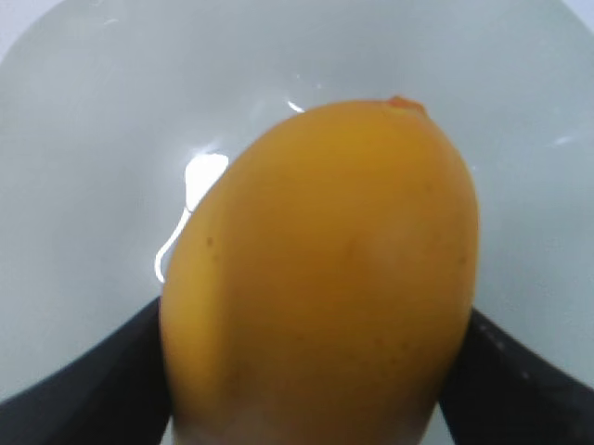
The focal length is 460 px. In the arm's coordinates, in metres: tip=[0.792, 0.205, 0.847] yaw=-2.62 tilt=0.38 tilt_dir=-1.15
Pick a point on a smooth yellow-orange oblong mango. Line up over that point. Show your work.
Smooth yellow-orange oblong mango: at (321, 277)
Going straight down, the gripper lands at: (307, 340)
Error right in the image ≈ 0.000 m
Error up in the image ≈ 0.023 m
Image right, in the arm's axes = (cos(yaw), sin(yaw)) = (cos(-2.62), sin(-2.62)) = (-0.867, -0.498)
Image up, in the arm's axes = (-sin(yaw), cos(yaw)) = (0.498, -0.867)
Move = error right × image right + error up × image up = 0.000 × (-0.867, -0.498) + 0.023 × (0.498, -0.867) = (0.011, -0.020) m
Goal = tip + move = (0.792, 0.205) + (0.011, -0.020) = (0.803, 0.185) m
Length of the move = √(0.011² + (-0.020)²) = 0.023 m
Lined up before the move (within 0.02 m)? 0.023 ≥ 0.02, so no
